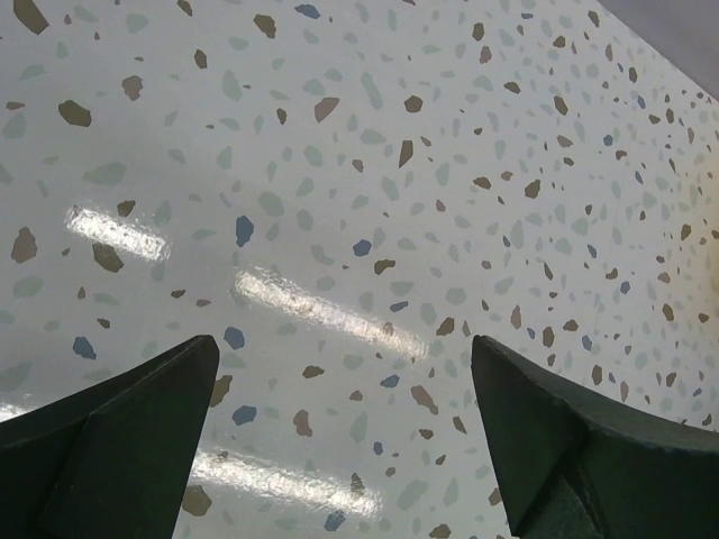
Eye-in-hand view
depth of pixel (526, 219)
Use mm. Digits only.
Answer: 404
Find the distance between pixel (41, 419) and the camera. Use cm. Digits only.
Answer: 8.0
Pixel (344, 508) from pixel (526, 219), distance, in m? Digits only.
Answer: 0.288
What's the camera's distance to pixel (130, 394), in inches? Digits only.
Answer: 3.7
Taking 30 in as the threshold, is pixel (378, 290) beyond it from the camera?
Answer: no
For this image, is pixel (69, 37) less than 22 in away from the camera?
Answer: yes
